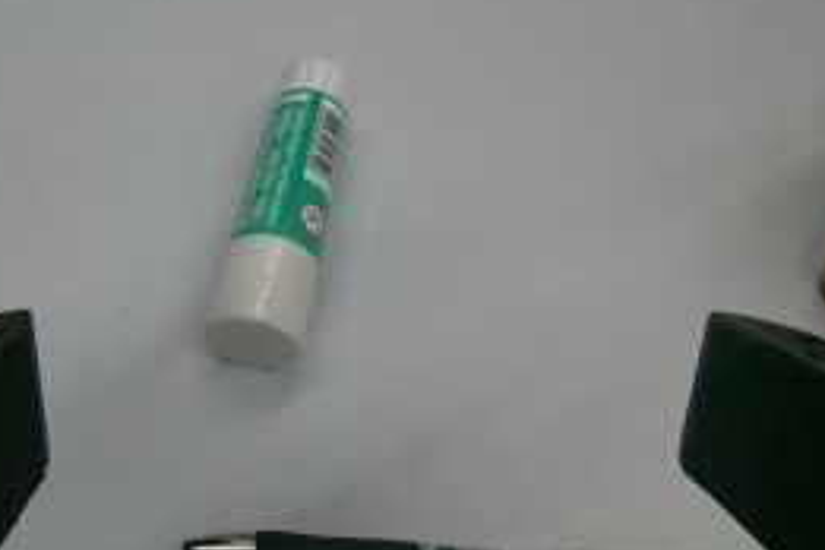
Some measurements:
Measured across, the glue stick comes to 2.1 centimeters.
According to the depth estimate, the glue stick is 17.3 centimeters from the camera.
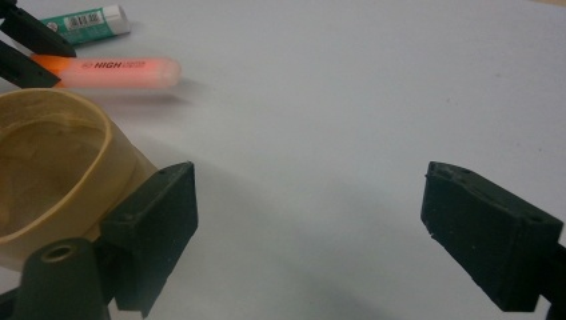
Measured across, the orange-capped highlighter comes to 2.1 centimeters.
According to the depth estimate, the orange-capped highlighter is 20.0 centimeters from the camera.
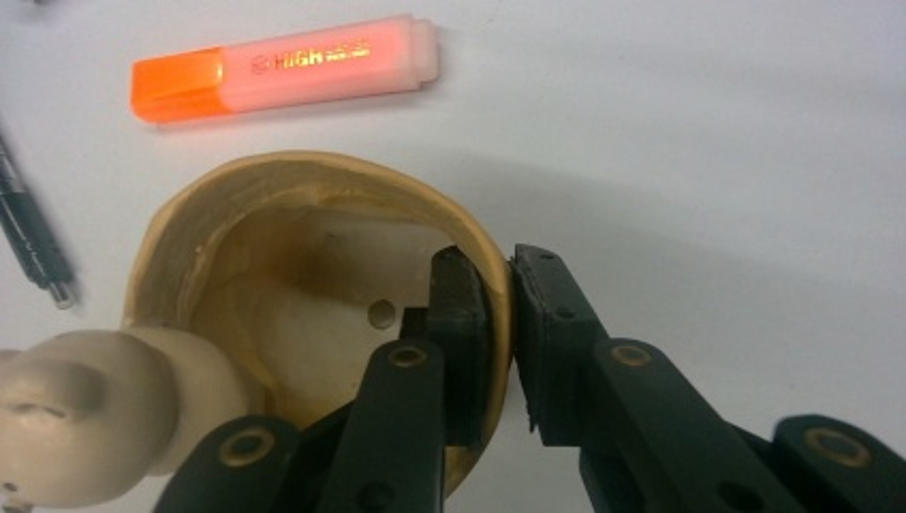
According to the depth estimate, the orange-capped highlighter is 15.5 centimeters from the camera.
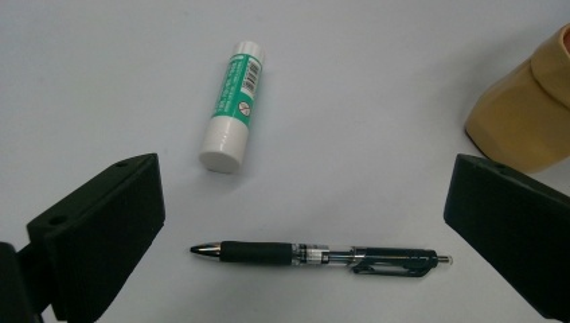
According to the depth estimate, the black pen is 16.7 centimeters from the camera.
